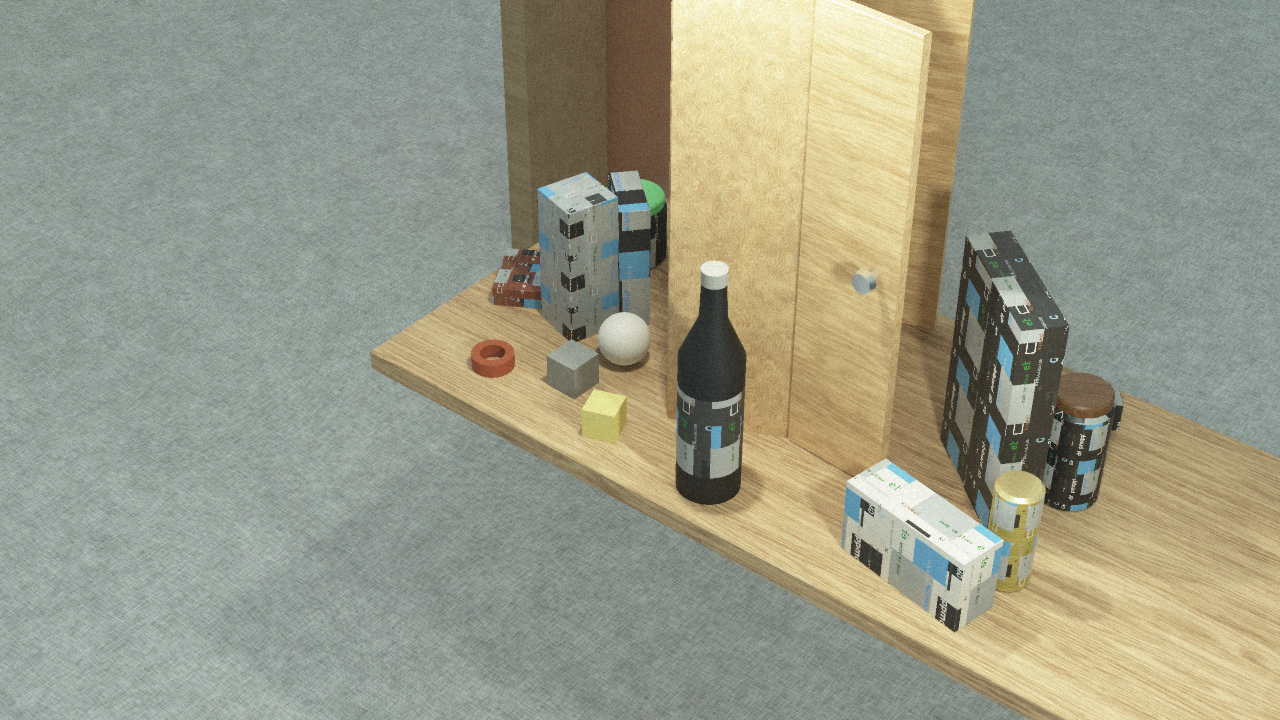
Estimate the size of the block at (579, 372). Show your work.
Real size ≈ 7.4 cm
Opposite edges: (547, 355), (598, 382)
Size in pixels = √((598 − 547)² + (382 − 355)²) = 58 px
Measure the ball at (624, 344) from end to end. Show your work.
Real size ≈ 6.4 cm
Opposite edges: (624, 312), (624, 364)
Size in pixels = 364 − 312 = 52 px
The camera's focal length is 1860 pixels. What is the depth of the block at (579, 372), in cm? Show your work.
Distance = focal length × real size ÷ size in pixels = 1860 × 7.4 ÷ 58 = 237.3 cm
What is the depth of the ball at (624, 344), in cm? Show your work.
Distance = focal length × real size ÷ size in pixels = 1860 × 6.4 ÷ 52 = 228.9 cm
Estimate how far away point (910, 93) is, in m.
1.85
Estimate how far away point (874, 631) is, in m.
2.00
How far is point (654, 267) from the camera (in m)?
2.52
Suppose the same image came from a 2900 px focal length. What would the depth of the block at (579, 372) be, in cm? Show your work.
Distance = focal length × real size ÷ size in pixels = 2900 × 7.4 ÷ 58 = 370.0 cm
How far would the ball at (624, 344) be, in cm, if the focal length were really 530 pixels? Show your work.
Distance = focal length × real size ÷ size in pixels = 530 × 6.4 ÷ 52 = 65.2 cm
